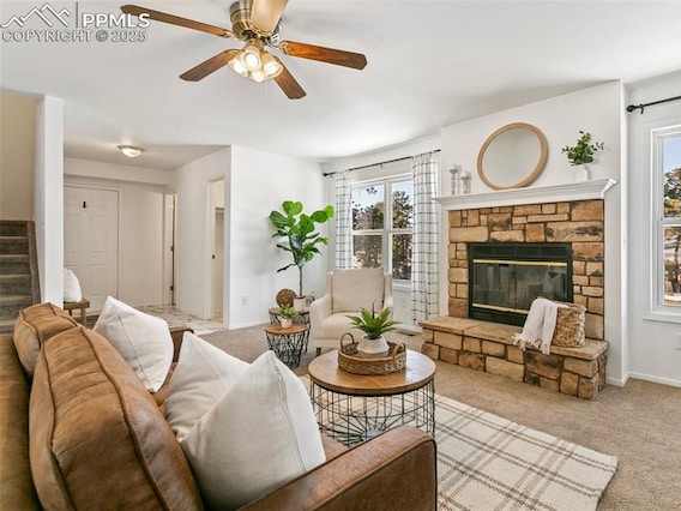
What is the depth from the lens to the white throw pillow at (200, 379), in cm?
97.2
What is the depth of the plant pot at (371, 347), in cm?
206.2
